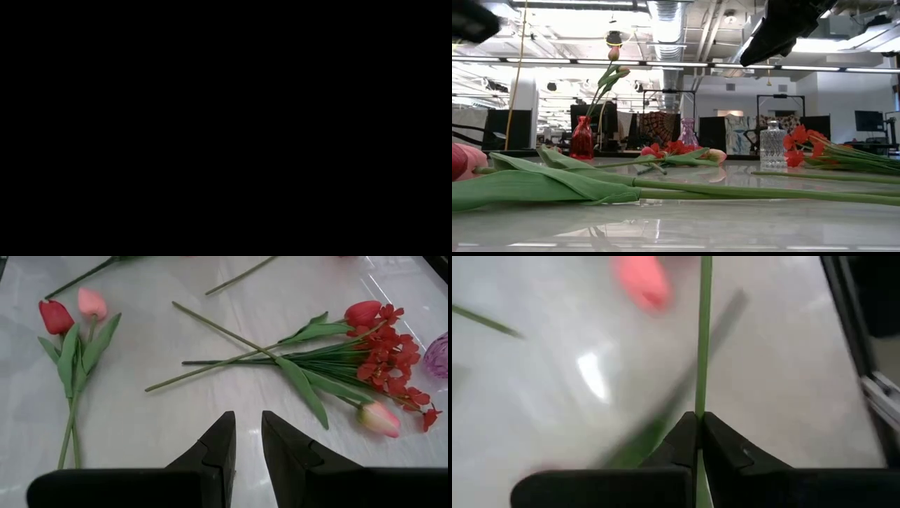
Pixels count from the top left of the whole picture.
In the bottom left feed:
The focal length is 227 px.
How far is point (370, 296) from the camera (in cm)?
36.5
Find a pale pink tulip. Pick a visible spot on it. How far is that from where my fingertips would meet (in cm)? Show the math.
Where the fingertips would meet: at (249, 421), depth: about 10.9 cm
Pale pink tulip: at (378, 418), depth: about 24.0 cm
Forward = object depth - fingertip depth = 24.0 - 10.9 = 13.1 cm
Right of the fingertips: about 15.2 cm
Down from the fingertips: about 1.9 cm
Distance = sqrt(forward^2 + right^2 + down^2) = sqrt(13.1^2 + 15.2^2 + 1.9^2) = 20.2 cm
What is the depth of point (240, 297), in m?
0.351
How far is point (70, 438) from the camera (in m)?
0.248
